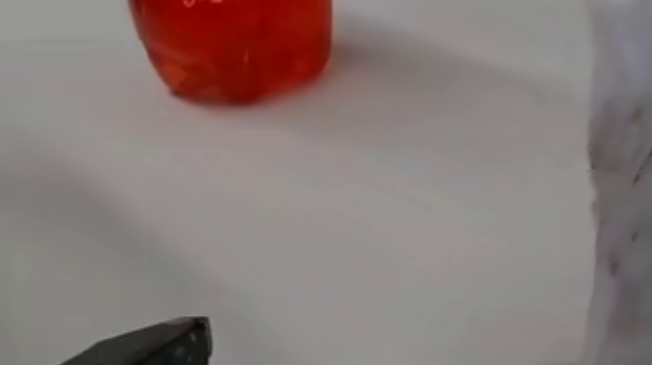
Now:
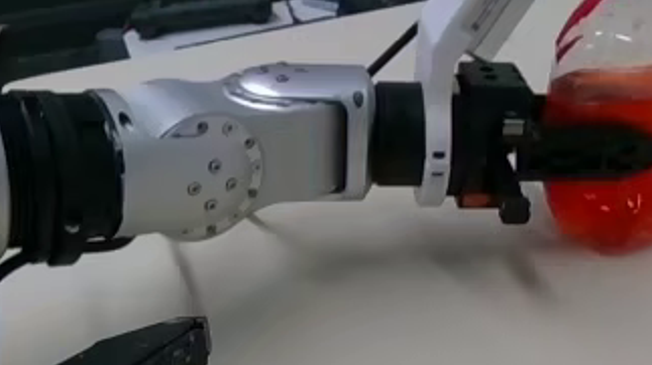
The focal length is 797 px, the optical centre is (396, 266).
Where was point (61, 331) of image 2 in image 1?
out of view
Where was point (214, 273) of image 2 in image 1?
out of view
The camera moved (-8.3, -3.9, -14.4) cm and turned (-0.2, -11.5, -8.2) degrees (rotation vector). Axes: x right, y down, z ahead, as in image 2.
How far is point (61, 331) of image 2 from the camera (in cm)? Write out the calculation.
Same point in image 1: out of view, so can't triangulate
Estimated depth: about 37.4 cm
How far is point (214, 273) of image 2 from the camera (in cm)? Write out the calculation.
Same point in image 1: out of view, so can't triangulate
Estimated depth: about 40.2 cm
